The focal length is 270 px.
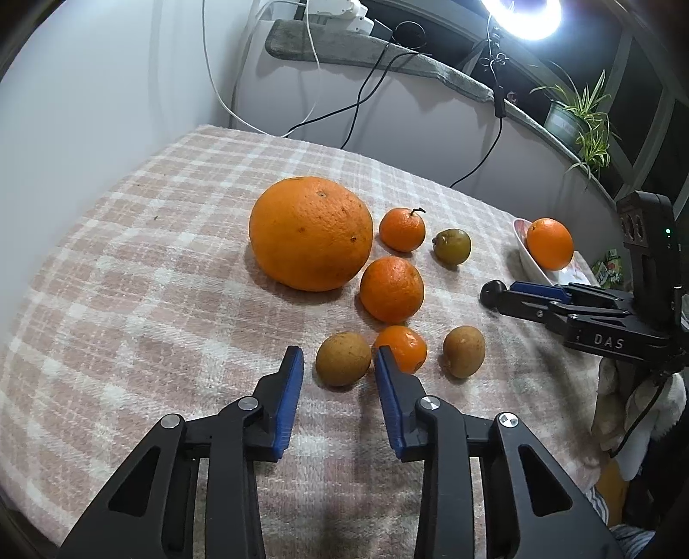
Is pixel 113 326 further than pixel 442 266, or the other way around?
pixel 442 266

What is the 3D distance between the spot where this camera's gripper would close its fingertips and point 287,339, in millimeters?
27

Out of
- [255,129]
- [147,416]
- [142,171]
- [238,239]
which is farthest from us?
[255,129]

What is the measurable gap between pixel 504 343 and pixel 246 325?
0.600 ft

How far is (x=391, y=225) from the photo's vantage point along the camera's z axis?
0.198 metres

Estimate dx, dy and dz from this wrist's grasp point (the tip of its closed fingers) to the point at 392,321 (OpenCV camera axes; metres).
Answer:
(0.031, -0.014, 0.019)

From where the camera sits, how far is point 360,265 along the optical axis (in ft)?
0.490

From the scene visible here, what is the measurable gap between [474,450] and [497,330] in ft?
0.479

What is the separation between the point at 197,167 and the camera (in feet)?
0.730

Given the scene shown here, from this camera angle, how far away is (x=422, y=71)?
1.102 ft

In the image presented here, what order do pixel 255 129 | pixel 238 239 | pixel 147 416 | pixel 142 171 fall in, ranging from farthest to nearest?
pixel 255 129 → pixel 142 171 → pixel 238 239 → pixel 147 416

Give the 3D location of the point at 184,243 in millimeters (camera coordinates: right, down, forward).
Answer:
(-104, -29, 155)

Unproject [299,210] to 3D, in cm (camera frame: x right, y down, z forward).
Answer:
(-2.0, -3.7, 12.7)

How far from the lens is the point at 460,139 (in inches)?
17.31

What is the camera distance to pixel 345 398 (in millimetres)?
119

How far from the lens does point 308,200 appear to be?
0.131 m

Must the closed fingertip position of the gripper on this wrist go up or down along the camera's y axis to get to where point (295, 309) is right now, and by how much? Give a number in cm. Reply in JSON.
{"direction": "up", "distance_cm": 2.1}

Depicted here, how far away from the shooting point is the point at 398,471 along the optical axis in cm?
9.7

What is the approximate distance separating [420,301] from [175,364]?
13.5 cm

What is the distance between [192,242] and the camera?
0.157 m

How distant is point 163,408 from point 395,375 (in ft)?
0.331

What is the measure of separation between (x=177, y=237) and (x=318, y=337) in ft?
0.391

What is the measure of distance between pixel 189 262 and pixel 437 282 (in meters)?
0.181

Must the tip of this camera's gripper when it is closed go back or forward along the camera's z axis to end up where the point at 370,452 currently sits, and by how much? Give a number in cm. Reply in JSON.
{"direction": "back", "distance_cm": 2.8}

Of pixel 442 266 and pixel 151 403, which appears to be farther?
pixel 442 266

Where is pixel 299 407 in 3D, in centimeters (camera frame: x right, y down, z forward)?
(-1.8, 5.5, 11.0)
